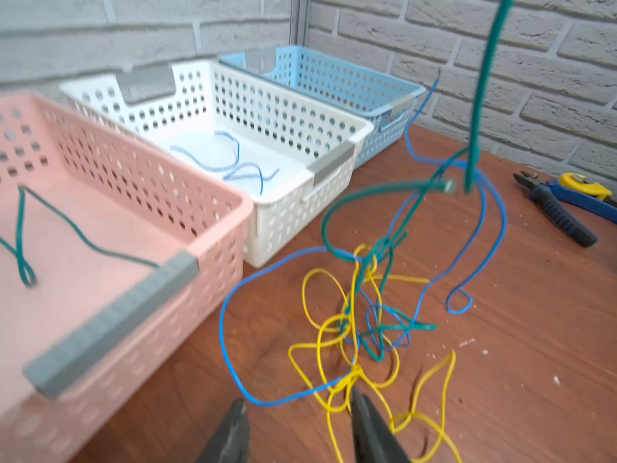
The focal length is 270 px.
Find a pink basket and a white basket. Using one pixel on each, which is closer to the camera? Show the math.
Pink basket: at (11, 341), depth ≈ 19.0 cm
White basket: at (297, 135), depth ≈ 38.2 cm
Comparison: 19.0 < 38.2
Closer to the camera: pink basket
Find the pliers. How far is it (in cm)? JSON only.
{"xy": [548, 193], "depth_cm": 38.9}
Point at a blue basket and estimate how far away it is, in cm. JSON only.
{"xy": [370, 93], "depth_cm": 51.1}
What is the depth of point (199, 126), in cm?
43.5
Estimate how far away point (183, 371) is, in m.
0.192
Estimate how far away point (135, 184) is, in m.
0.262
